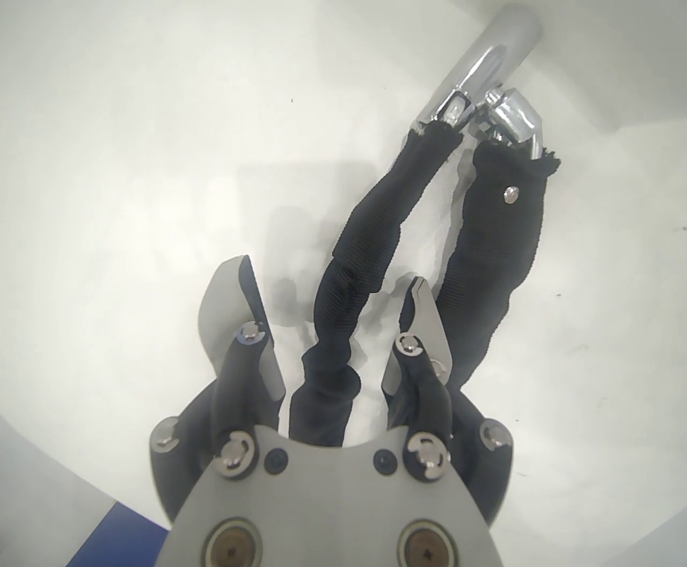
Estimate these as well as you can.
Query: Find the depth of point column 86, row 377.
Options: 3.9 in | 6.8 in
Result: 6.8 in
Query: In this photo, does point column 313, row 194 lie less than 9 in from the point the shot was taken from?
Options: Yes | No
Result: Yes
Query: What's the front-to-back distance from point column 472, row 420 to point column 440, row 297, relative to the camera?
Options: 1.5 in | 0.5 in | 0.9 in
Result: 1.5 in
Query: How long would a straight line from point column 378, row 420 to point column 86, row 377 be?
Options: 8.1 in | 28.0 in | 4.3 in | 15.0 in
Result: 8.1 in
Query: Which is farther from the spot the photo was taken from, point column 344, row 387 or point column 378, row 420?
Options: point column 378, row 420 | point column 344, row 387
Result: point column 378, row 420
